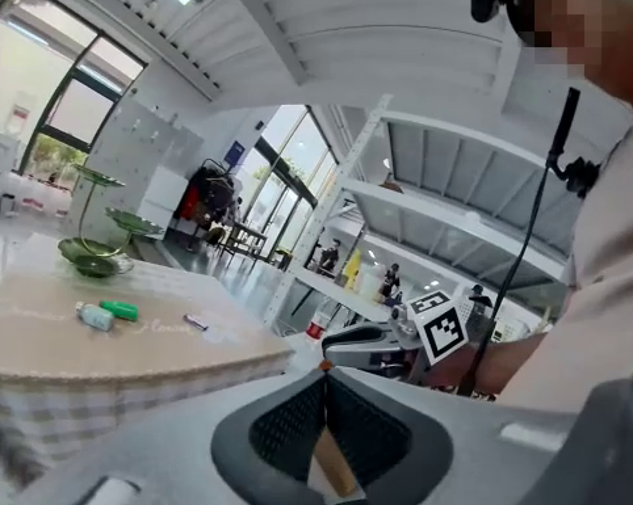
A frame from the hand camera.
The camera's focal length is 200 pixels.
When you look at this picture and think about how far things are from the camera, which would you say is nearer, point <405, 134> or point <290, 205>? point <405, 134>
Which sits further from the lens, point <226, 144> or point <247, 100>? point <226, 144>
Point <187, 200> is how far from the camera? 9.7 feet
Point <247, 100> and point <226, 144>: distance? 3.9 feet
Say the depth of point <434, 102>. 4.1 feet
